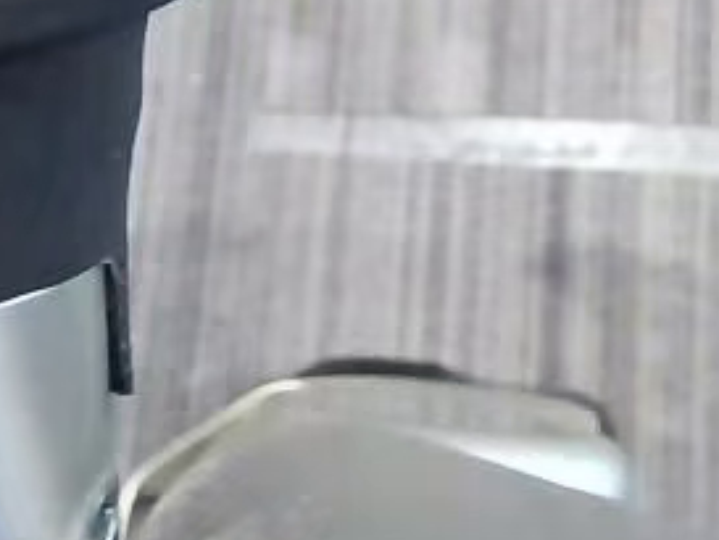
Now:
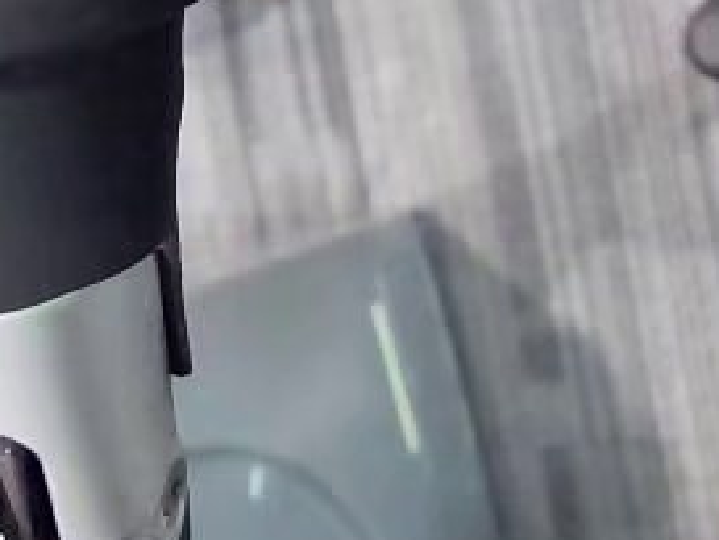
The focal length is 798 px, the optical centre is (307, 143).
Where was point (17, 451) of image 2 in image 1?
on the gripper
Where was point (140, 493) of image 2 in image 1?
on the gripper
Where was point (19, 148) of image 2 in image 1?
on the gripper
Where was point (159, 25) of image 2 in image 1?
on the gripper
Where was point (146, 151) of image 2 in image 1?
on the gripper
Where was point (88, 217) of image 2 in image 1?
on the gripper
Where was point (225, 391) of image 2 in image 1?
out of view
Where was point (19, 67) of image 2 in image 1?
on the gripper
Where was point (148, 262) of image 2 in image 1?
on the gripper
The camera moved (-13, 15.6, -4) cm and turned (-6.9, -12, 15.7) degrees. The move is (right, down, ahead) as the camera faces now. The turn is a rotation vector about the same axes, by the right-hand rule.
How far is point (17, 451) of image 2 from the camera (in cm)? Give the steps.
In image 1: it moves with the camera, so can't triangulate
Depth ≈ 7.4 cm
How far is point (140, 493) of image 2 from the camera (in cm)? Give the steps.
In image 1: it moves with the camera, so can't triangulate
Depth ≈ 8.2 cm
